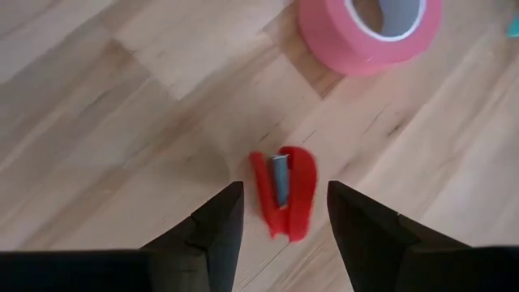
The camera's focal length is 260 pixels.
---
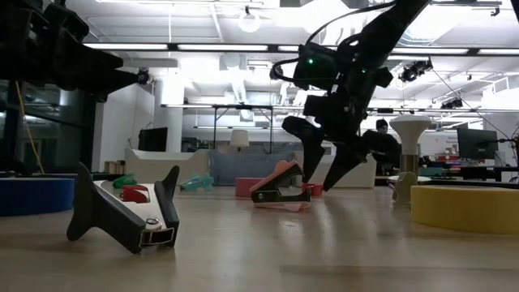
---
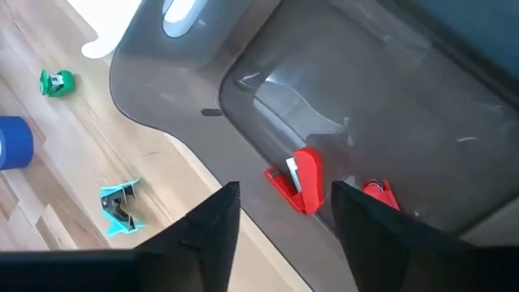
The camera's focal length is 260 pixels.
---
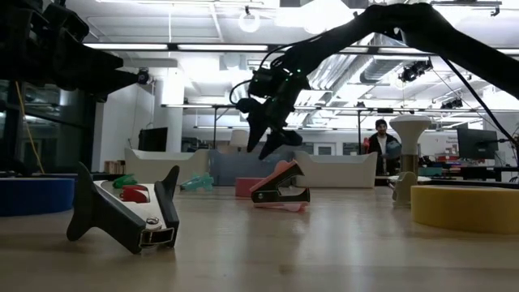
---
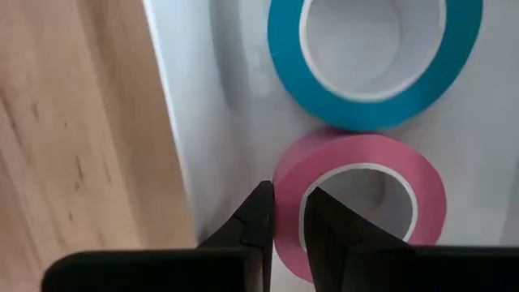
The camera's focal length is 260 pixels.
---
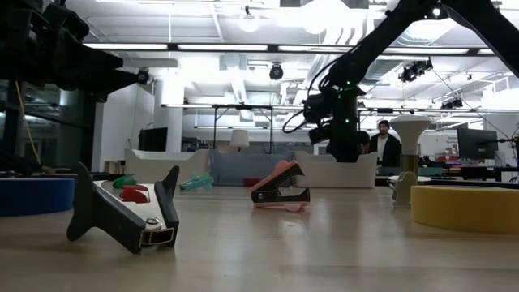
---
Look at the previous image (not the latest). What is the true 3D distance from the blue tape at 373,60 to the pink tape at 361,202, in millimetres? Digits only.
60
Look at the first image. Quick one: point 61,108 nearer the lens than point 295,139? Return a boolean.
True
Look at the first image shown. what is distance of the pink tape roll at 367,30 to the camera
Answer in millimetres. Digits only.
107
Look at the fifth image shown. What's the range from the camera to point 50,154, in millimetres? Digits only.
123
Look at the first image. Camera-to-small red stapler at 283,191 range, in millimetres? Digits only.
107
